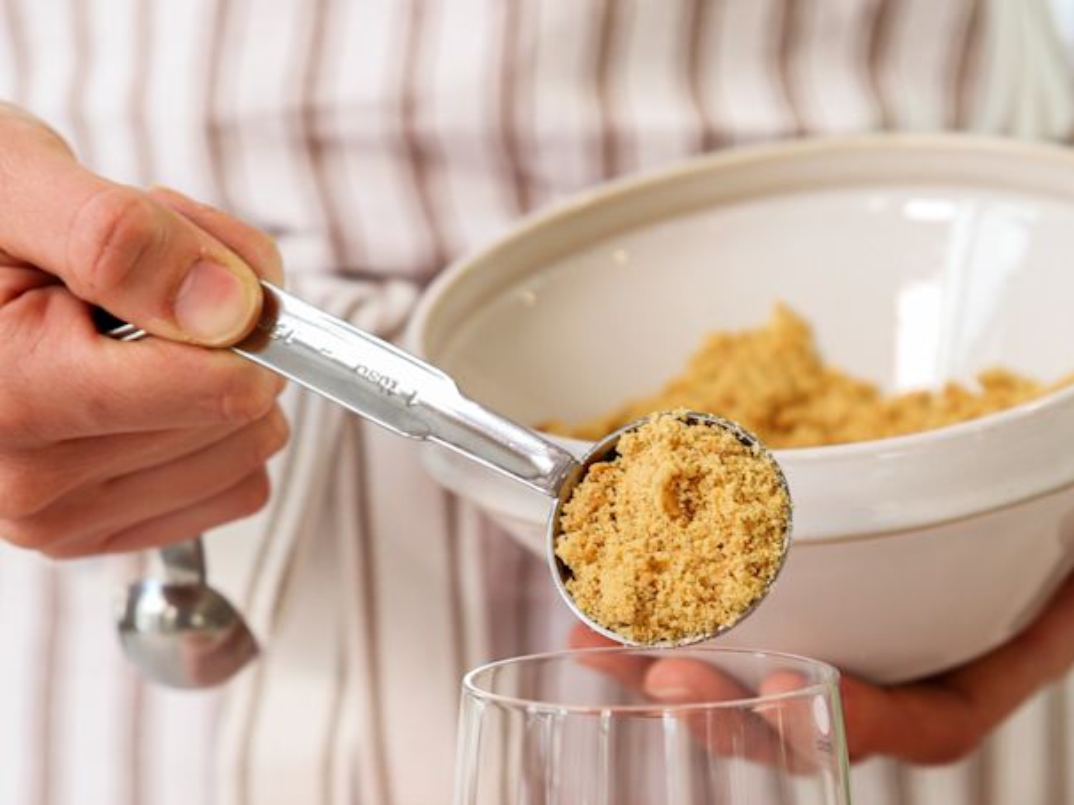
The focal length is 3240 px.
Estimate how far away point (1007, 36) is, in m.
0.84
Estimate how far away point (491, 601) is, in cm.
80.8
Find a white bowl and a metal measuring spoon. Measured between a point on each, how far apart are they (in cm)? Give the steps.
White bowl: pixel (883, 320), depth ≈ 76.4 cm
Metal measuring spoon: pixel (429, 408), depth ≈ 61.3 cm
Offset across the image ≈ 10.0 cm
Depth offset = 76.4 − 61.3 = 15.1 cm
Distance = √(offset across the image² + depth offset²) = √(10.0² + 15.1²) = 18.1 cm
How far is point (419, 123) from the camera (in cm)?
79.6
